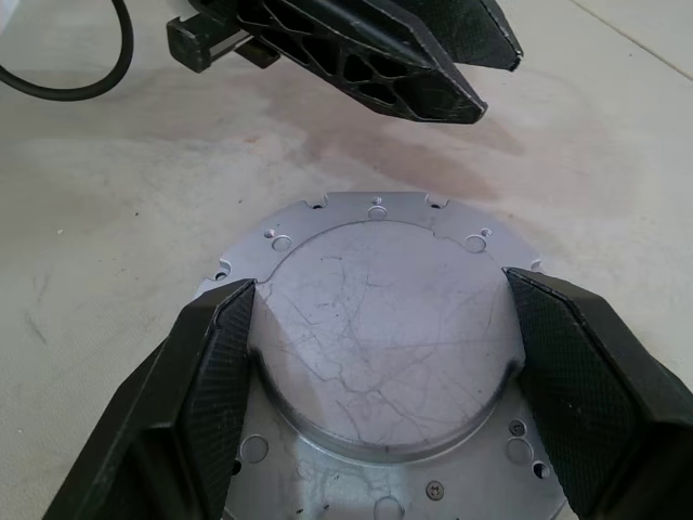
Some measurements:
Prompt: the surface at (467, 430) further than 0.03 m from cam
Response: yep

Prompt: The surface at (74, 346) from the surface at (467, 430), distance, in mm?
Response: 109 mm

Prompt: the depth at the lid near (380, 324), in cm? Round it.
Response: 9 cm

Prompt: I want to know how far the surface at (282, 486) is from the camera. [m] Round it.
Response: 0.08 m

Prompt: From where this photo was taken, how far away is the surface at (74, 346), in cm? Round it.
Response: 12 cm

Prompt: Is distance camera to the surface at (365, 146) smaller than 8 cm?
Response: nope

